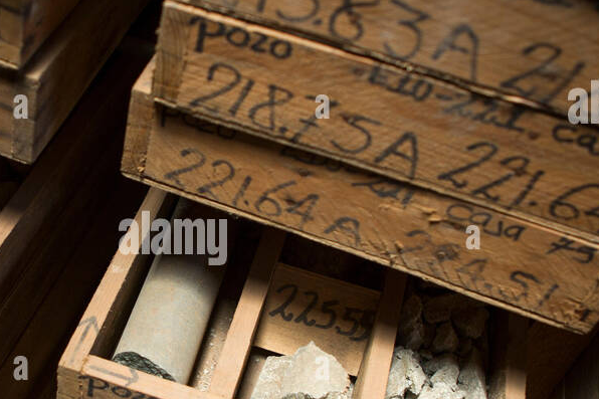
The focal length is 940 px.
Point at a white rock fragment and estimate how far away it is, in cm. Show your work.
Position in the image: (305, 387)
Edges: (259, 378), (348, 397)
Span in the image = √((348 − 259)² + (397 − 378)²) = 91 px
Physical span ≈ 6.2 cm
Depth = focal length × physical span / span in the image = 940 × 6.2 / 91 = 64.0 cm
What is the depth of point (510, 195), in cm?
51.4
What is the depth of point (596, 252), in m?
0.514
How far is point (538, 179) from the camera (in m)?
0.505
